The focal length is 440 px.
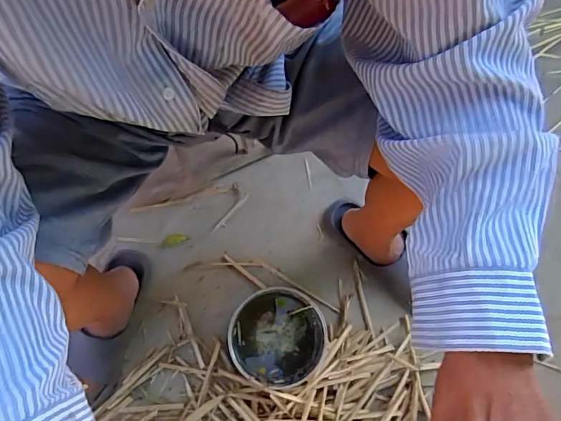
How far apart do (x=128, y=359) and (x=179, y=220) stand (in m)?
0.27

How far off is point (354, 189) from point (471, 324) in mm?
589

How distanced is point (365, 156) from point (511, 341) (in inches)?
10.29

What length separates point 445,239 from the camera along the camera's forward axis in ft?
1.09

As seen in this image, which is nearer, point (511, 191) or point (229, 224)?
point (511, 191)

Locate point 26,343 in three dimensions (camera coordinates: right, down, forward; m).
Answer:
(-0.174, 0.091, 0.302)

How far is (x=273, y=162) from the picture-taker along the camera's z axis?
0.92 meters

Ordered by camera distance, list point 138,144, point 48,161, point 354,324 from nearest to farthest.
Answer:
point 48,161
point 138,144
point 354,324

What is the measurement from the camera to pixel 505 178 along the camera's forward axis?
0.33 metres

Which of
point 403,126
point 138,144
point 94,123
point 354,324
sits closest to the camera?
point 403,126

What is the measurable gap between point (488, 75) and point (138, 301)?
2.247ft

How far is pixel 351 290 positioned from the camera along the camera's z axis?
84.5 centimetres

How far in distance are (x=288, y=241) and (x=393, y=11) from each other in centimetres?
59.6

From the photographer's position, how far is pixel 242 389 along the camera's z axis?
753mm

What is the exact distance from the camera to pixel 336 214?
2.866 ft

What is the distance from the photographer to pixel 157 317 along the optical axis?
0.80 metres

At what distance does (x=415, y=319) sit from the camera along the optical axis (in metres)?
0.35

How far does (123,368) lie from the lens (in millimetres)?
763

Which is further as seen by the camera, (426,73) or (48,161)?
(48,161)

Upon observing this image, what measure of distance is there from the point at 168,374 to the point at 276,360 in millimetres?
192

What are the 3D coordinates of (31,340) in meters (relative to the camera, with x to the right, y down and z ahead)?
(-0.172, 0.090, 0.305)

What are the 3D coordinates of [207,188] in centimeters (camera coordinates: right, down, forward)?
(-14.6, -4.5, 89.1)
